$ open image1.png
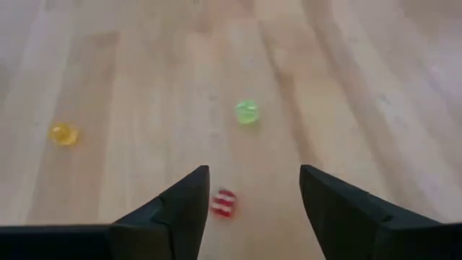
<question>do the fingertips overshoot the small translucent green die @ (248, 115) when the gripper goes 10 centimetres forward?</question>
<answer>Yes</answer>
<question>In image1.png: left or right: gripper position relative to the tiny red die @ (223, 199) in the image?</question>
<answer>right</answer>
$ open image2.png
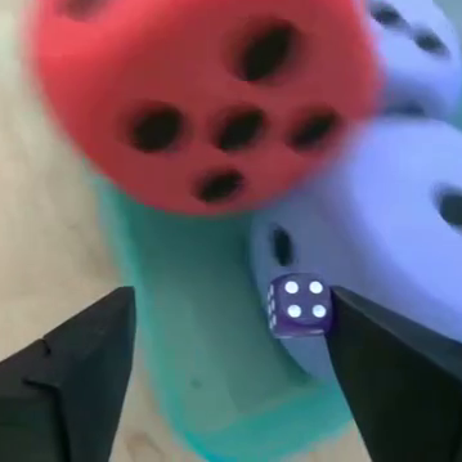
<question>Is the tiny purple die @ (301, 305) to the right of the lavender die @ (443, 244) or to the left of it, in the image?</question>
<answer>left</answer>
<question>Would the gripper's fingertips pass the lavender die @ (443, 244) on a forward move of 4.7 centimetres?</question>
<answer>Yes</answer>
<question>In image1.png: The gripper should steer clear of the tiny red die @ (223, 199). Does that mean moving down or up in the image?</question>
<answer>up</answer>
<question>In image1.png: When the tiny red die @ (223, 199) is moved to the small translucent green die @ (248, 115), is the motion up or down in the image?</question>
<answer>up</answer>
